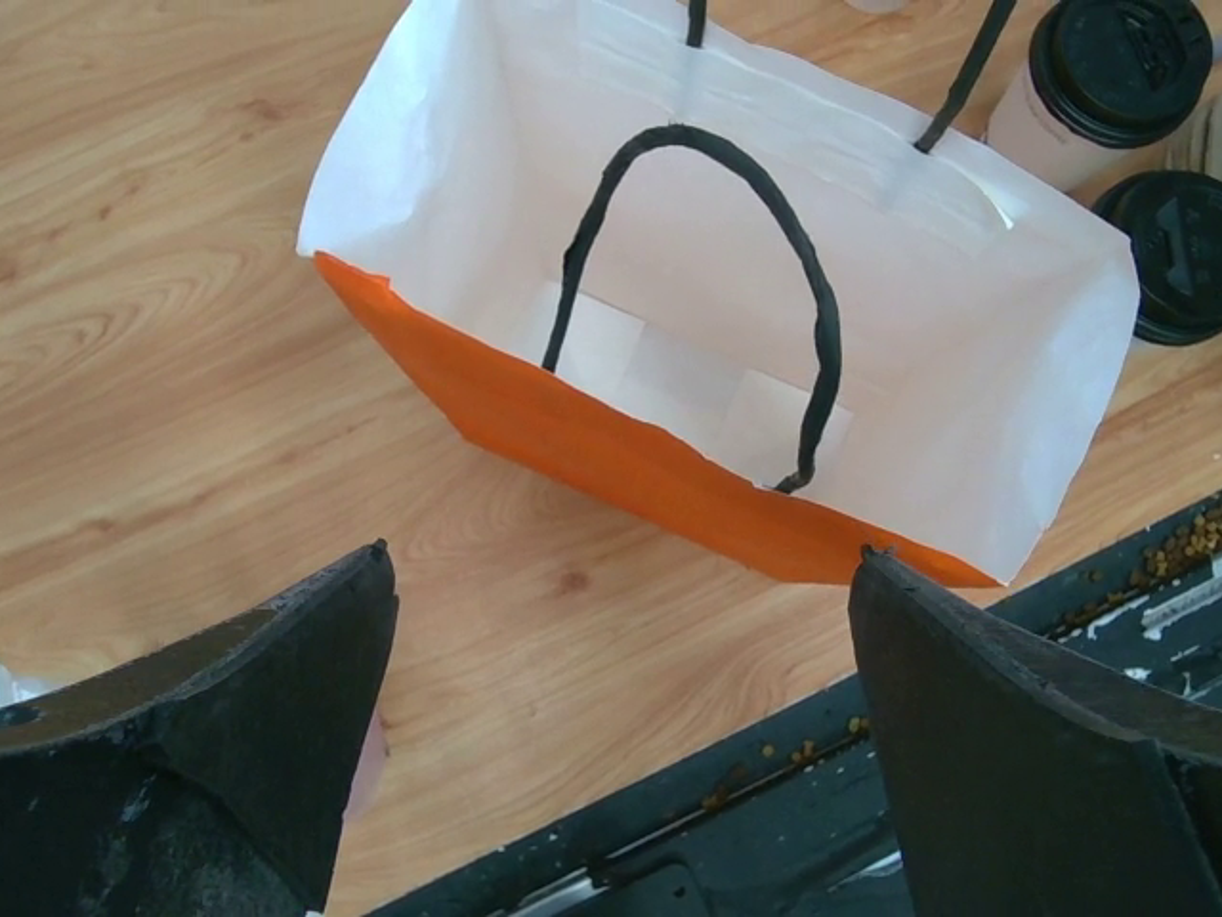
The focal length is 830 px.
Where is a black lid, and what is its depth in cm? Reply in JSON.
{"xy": [1184, 218], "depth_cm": 39.9}
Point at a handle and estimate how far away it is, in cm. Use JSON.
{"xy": [673, 134], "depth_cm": 28.5}
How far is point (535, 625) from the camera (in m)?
0.471
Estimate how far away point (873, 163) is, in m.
0.257
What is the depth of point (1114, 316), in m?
0.232
